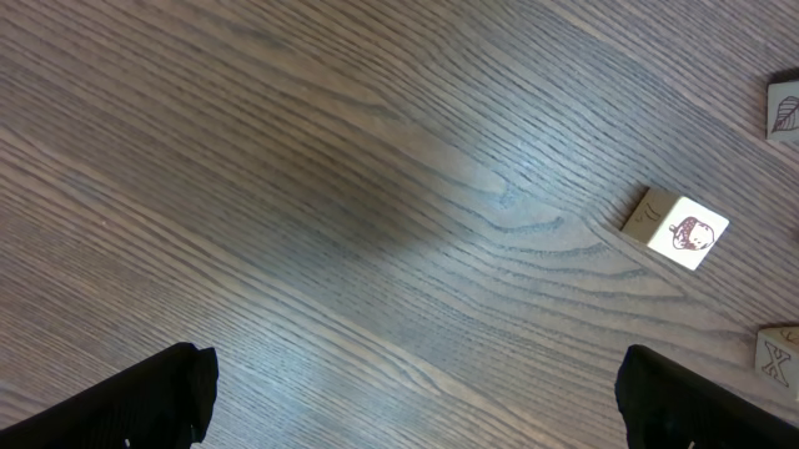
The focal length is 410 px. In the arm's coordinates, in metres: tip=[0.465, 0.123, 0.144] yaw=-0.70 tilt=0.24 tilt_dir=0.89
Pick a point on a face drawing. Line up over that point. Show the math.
Face drawing: at (694, 237)
Where the gripper would land: (401, 229)
Offset right in the picture ≈ 0.152 m
Offset up in the picture ≈ 0.005 m
Picture right, in the arm's axes = (cos(yaw), sin(yaw)) = (cos(-0.70), sin(-0.70)) = (0.765, -0.644)
Picture up, in the arm's axes = (-sin(yaw), cos(yaw)) = (0.644, 0.765)
Move = offset right · picture right + offset up · picture up = 0.152 · (0.765, -0.644) + 0.005 · (0.644, 0.765) = (0.119, -0.094) m
Target = tip + move = (0.465, 0.123) + (0.119, -0.094) = (0.584, 0.029) m
Length of the move = √(0.119² + (-0.094)²) = 0.152 m
Lined up before moving (within 0.02 m)? 0.152 ≥ 0.02, so no
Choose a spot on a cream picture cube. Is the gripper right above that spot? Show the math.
Cream picture cube: at (778, 341)
Where the gripper would land: (401, 229)
Offset right in the picture ≈ 0.225 m
Offset up in the picture ≈ -0.062 m
Picture right, in the arm's axes = (cos(yaw), sin(yaw)) = (cos(-0.70), sin(-0.70)) = (0.765, -0.644)
Picture up, in the arm's axes = (-sin(yaw), cos(yaw)) = (0.644, 0.765)
Move = offset right · picture right + offset up · picture up = 0.225 · (0.765, -0.644) + (-0.062) · (0.644, 0.765) = (0.132, -0.192) m
Target = tip + move = (0.465, 0.123) + (0.132, -0.192) = (0.597, -0.069) m
Length of the move = √(0.132² + (-0.192)²) = 0.233 m
Lined up (within 0.02 m)? 0.233 ≥ 0.02, so no
